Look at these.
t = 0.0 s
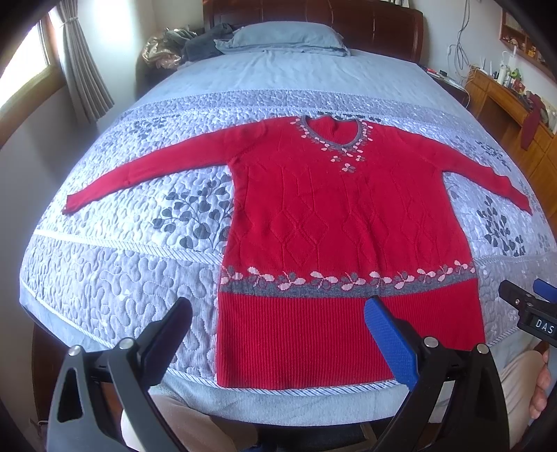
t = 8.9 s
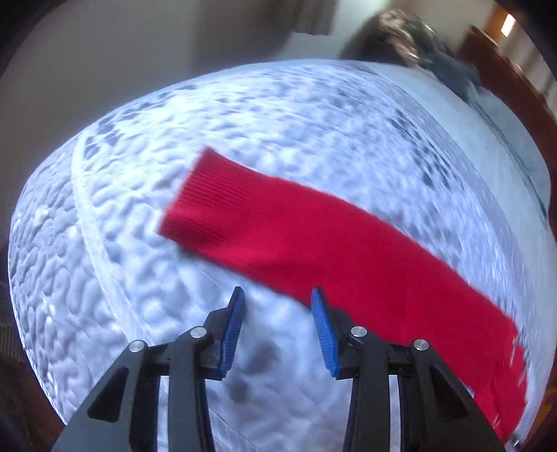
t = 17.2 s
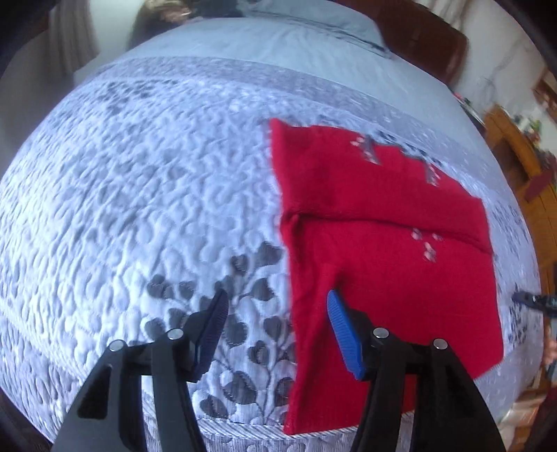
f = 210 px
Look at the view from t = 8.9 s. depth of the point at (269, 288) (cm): 15
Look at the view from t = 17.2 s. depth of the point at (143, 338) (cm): 14
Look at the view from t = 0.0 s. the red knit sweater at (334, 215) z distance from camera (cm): 31
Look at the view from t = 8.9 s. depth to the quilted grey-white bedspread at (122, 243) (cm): 13
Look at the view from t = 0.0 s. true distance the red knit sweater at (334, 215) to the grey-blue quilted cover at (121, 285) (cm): 34
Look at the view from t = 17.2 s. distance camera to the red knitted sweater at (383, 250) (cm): 23
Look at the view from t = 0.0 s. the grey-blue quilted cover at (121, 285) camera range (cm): 25
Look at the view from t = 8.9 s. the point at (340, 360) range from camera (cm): 7
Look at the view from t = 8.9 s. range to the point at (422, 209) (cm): 22
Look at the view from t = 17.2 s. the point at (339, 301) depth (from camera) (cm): 11
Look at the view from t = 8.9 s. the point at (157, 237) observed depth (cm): 14
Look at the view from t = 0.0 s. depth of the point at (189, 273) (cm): 27
